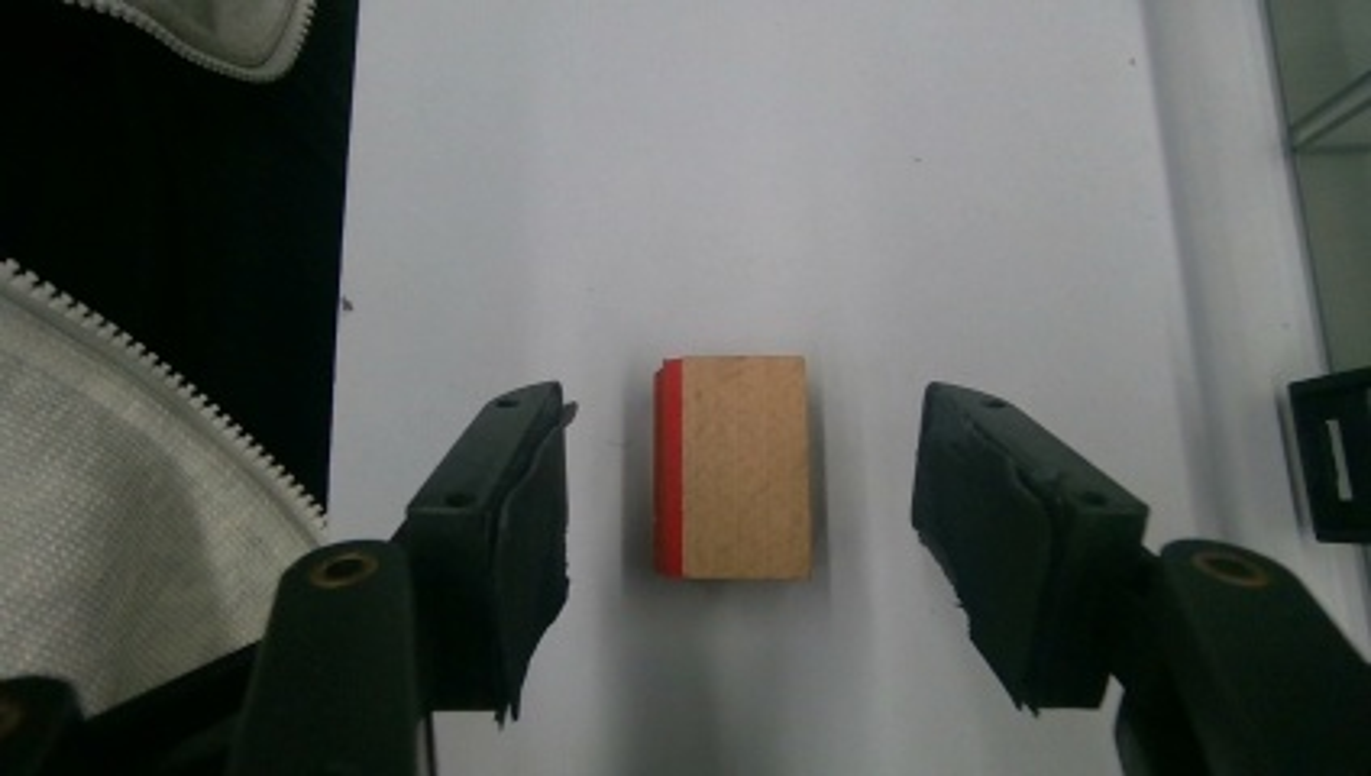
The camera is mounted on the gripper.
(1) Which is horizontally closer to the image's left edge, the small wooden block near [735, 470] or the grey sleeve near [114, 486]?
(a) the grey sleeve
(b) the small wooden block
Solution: a
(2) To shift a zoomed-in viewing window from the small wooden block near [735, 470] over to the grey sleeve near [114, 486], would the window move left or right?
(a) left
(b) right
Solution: a
